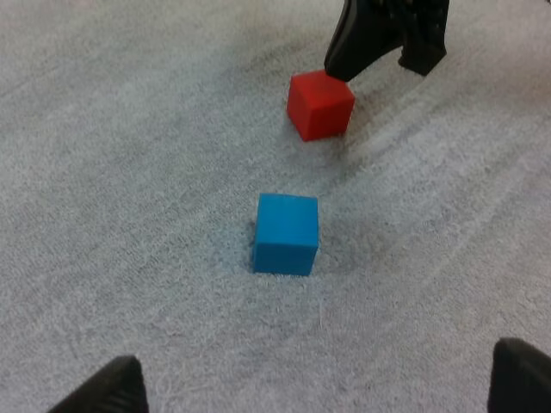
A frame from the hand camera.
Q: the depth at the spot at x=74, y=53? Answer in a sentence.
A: The image puts the spot at x=74, y=53 at a depth of 0.442 metres.
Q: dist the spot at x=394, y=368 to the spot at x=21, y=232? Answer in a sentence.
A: The segment joining the spot at x=394, y=368 and the spot at x=21, y=232 has a length of 0.250 metres.
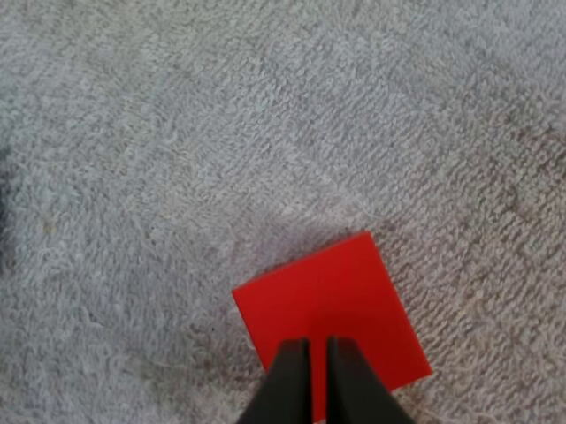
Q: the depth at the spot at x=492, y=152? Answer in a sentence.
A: The image puts the spot at x=492, y=152 at a depth of 0.169 metres.
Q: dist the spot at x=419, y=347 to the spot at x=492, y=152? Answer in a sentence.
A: The segment joining the spot at x=419, y=347 and the spot at x=492, y=152 has a length of 0.067 metres.
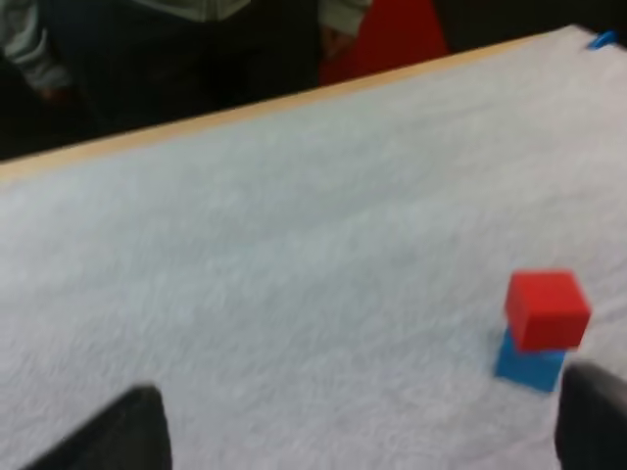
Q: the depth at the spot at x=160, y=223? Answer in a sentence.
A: The image puts the spot at x=160, y=223 at a depth of 0.592 metres.
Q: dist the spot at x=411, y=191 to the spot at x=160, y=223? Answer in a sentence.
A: The segment joining the spot at x=411, y=191 and the spot at x=160, y=223 has a length of 0.255 metres.
